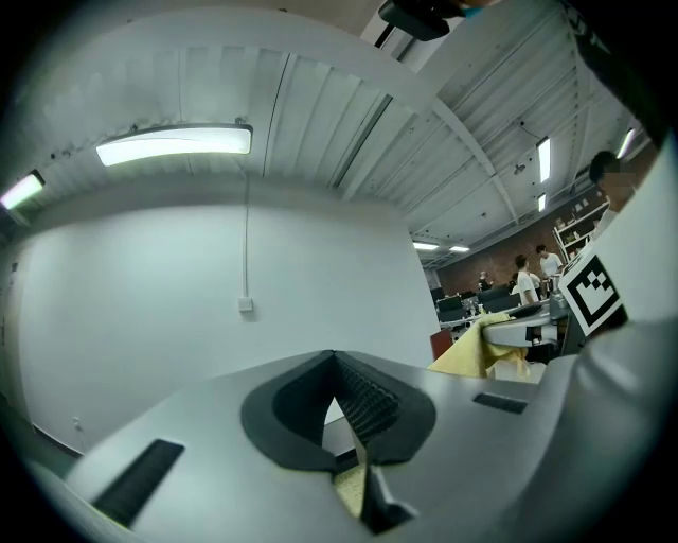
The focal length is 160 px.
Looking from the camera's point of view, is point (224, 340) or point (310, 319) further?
point (310, 319)

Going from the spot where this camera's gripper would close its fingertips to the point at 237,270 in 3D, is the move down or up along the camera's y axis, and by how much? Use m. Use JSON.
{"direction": "up", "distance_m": 0.067}

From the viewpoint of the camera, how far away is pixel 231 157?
3.413ft

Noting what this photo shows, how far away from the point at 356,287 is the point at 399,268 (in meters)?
0.626

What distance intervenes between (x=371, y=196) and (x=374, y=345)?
67.20 inches

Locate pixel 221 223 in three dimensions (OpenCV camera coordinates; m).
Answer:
(-0.853, -0.374, 1.027)

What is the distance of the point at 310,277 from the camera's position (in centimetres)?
119.9

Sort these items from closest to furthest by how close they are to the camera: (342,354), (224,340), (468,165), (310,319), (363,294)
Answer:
(342,354) → (224,340) → (310,319) → (363,294) → (468,165)

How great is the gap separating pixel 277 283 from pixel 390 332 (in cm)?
103.6

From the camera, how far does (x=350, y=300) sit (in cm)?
127.4

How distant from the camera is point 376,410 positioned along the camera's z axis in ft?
0.208

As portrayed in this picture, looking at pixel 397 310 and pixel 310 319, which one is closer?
pixel 310 319

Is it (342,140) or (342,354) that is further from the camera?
(342,140)

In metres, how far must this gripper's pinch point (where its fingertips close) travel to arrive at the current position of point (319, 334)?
1.050

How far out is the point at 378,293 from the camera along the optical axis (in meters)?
1.421

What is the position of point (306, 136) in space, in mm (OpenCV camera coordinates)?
(-244, -1148, 1092)

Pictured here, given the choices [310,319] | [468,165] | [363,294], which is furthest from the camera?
[468,165]

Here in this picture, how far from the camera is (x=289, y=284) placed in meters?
1.112

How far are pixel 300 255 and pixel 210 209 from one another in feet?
2.672

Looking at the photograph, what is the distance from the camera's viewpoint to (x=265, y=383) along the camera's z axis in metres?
0.065

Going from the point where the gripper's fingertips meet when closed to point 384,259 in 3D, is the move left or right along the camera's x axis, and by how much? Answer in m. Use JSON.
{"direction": "right", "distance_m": 0.484}

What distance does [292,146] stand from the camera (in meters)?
1.160

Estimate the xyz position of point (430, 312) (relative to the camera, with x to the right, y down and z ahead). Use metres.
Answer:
(1.086, 0.451, 1.654)

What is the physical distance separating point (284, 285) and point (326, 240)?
1.793 feet

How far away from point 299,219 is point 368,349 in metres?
1.230

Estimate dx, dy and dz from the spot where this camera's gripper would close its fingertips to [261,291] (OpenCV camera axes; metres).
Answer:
(-0.509, 0.068, 0.905)

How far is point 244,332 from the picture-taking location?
88.5 centimetres
